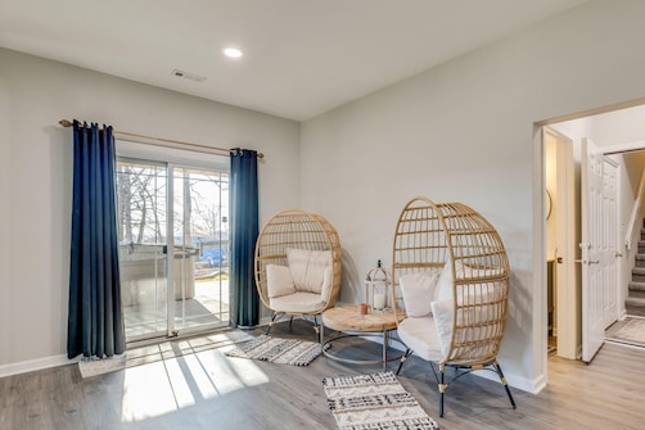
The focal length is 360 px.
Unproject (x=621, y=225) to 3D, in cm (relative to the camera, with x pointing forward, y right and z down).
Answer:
(428, 373, 13)

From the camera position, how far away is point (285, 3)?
2.50 m

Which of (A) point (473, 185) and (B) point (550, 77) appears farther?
(A) point (473, 185)

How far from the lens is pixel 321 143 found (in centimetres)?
470

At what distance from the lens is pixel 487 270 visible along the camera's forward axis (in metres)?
2.62

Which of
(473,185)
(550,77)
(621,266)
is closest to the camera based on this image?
(550,77)

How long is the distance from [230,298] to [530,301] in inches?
127

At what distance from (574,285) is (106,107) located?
470 centimetres

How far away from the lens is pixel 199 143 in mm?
4206

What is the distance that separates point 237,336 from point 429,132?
2.97 meters

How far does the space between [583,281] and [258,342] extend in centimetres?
319

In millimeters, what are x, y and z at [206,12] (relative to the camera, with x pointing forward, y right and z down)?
(2618, -783, -1379)

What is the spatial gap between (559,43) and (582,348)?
2.56m

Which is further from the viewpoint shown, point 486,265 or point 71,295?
point 71,295

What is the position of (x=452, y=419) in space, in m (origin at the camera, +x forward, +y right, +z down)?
(2.19, 0.84, 1.31)

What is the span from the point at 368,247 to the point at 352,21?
2218 millimetres

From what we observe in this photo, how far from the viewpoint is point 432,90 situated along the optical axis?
10.9 feet

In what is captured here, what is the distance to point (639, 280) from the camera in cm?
488

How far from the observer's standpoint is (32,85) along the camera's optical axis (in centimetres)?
329

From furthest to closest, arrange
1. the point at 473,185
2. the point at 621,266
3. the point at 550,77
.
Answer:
the point at 621,266
the point at 473,185
the point at 550,77

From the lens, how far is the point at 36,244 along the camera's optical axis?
10.6ft

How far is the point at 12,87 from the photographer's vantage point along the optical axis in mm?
3208

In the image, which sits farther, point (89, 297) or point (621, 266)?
point (621, 266)
